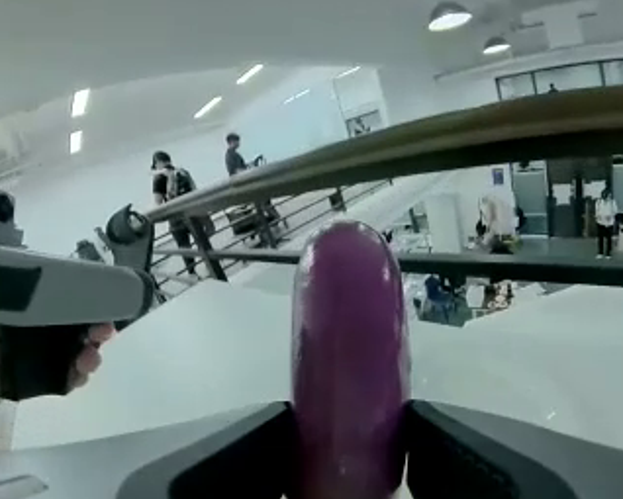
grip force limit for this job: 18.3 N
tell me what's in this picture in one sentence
a gripper holds a shiny purple eggplant-like object in front of a metal railing, with people on a walkway and more people on a lower level of a bright white building.
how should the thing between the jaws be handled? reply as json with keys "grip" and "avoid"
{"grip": "gentle but steady, around the middle", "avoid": "squeezing hard enough to bruise the skin or letting it slip"}
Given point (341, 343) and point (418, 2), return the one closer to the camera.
Point (341, 343).
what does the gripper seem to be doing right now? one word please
holding
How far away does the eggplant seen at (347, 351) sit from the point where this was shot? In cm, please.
Roughly 9.5 centimetres.
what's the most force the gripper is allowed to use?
18.3 N
